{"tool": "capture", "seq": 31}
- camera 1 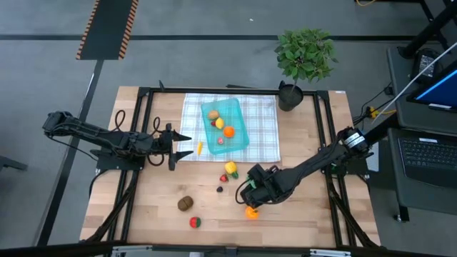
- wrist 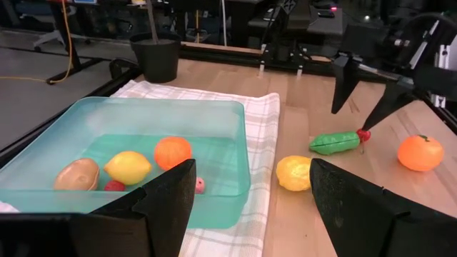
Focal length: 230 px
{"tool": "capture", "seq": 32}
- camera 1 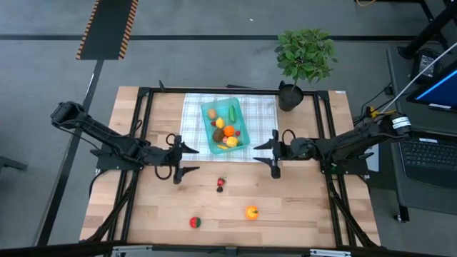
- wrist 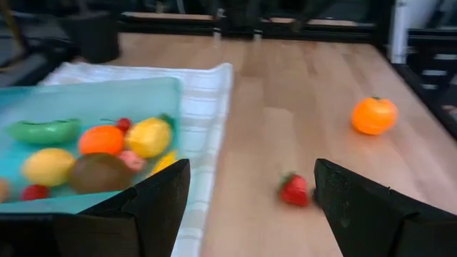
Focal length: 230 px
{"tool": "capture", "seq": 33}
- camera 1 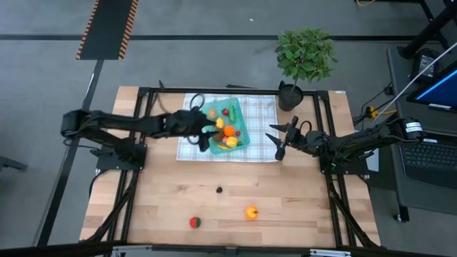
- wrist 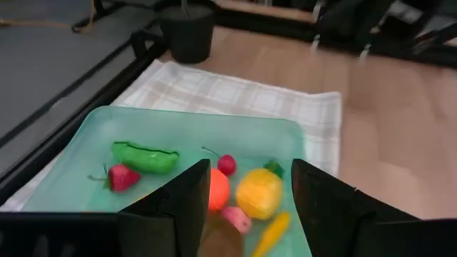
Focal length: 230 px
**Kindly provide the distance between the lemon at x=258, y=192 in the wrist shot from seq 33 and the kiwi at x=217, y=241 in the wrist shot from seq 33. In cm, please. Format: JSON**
{"answer_cm": 6.3}

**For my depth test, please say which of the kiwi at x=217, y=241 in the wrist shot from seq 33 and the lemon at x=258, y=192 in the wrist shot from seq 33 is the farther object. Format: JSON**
{"answer": "lemon"}

